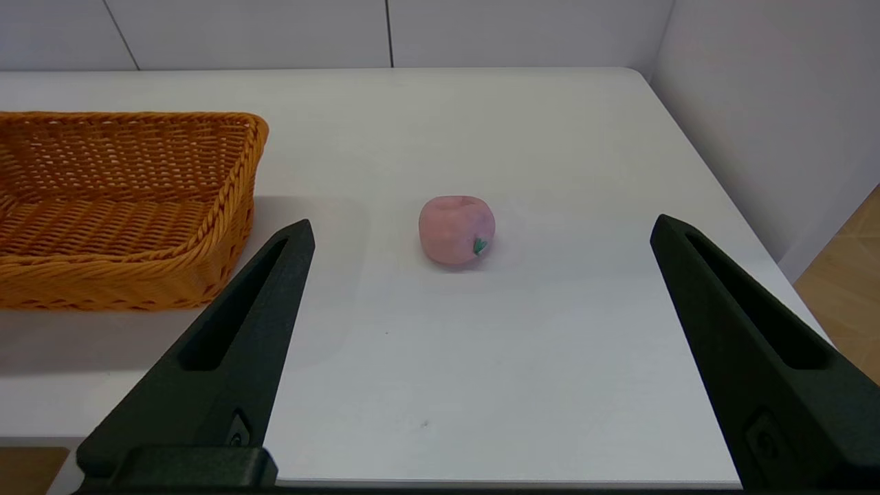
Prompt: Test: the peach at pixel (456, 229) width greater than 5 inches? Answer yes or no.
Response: no

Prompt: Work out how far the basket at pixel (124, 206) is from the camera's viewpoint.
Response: 17.8 inches

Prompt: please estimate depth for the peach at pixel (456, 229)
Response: 14.2 inches

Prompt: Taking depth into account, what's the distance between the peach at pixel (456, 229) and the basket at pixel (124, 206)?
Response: 13.8 inches

